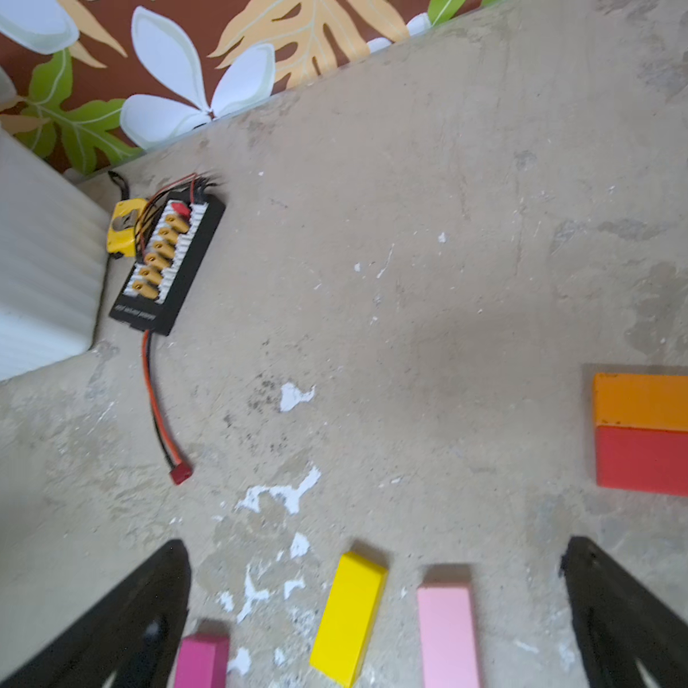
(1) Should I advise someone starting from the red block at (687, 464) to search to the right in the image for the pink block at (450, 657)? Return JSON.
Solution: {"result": "no"}
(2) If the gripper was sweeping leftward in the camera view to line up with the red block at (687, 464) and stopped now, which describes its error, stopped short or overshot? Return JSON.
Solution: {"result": "overshot"}
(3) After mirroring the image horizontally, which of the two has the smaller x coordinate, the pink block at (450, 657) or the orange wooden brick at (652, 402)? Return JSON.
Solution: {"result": "the orange wooden brick"}
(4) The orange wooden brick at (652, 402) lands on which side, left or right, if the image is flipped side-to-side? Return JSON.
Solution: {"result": "left"}
